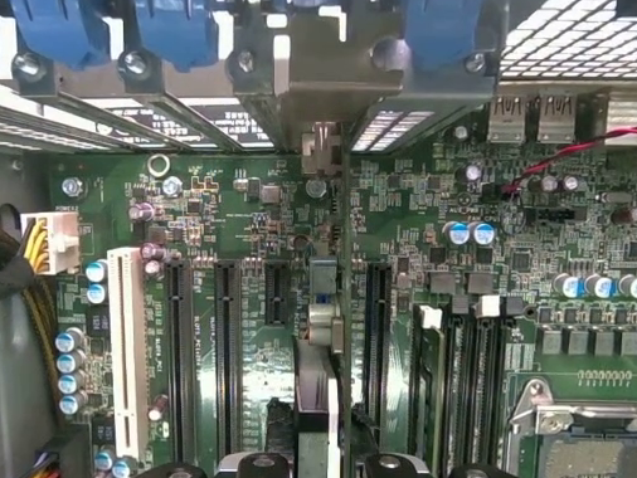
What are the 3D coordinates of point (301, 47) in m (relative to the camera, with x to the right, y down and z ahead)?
(-0.003, -0.034, 0.090)

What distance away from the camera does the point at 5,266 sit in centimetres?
15.8

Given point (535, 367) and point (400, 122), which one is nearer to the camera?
point (400, 122)

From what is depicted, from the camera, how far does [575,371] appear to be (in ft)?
0.677

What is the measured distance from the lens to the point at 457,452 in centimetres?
20.7

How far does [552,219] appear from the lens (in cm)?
19.8

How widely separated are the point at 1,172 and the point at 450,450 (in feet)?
0.692

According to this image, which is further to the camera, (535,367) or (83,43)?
(535,367)

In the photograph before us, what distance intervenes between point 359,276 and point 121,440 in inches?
4.67

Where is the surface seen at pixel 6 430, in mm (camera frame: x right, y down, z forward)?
(-120, 74, 179)

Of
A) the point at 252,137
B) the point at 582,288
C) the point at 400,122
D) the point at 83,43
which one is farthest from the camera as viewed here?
the point at 582,288

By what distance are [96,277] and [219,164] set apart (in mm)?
68

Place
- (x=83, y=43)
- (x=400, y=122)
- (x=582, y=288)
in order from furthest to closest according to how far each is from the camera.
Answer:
(x=582, y=288), (x=400, y=122), (x=83, y=43)

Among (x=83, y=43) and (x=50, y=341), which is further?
(x=50, y=341)

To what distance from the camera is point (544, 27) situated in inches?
4.59

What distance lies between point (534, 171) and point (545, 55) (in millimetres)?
67

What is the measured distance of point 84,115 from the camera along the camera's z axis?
0.377 feet

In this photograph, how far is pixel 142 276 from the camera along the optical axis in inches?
7.87

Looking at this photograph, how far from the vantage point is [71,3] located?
0.250ft

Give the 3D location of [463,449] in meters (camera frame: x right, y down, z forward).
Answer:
(0.062, 0.089, 0.207)

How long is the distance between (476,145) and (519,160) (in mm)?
18

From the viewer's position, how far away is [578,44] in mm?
129

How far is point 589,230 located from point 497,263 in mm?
38
